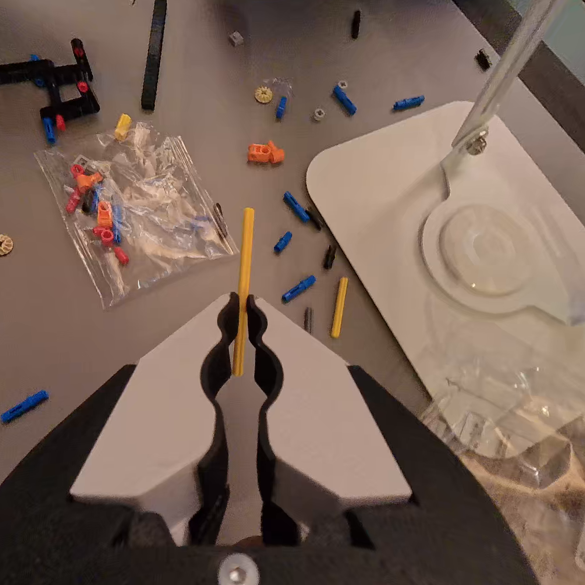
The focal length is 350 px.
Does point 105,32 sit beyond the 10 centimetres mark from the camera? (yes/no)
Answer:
yes
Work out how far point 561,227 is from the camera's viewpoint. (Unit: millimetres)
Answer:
286 millimetres
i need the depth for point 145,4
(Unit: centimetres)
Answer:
28.9 centimetres
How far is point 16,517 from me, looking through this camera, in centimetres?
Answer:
4.9 centimetres
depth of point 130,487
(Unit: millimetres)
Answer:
57 millimetres
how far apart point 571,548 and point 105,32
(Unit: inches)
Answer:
17.6 inches
